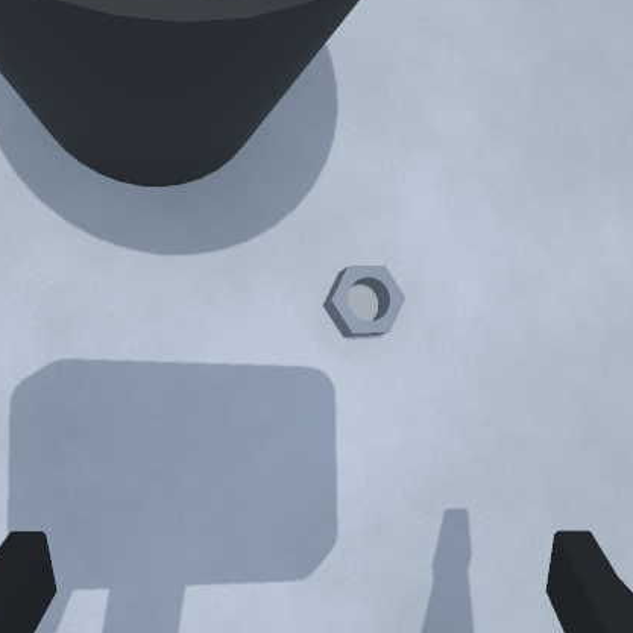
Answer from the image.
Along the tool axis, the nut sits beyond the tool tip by 0.06 m.
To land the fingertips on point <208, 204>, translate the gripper 0.02 m left, 0.05 m up and 0.07 m forward.
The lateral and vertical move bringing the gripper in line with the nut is 0.02 m right and 0.03 m up.
